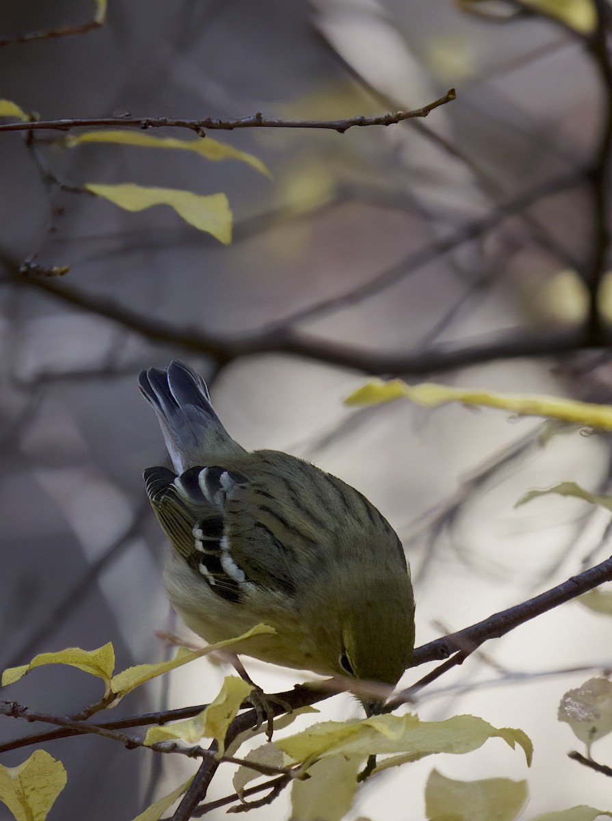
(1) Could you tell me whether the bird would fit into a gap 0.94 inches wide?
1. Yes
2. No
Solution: 2. No
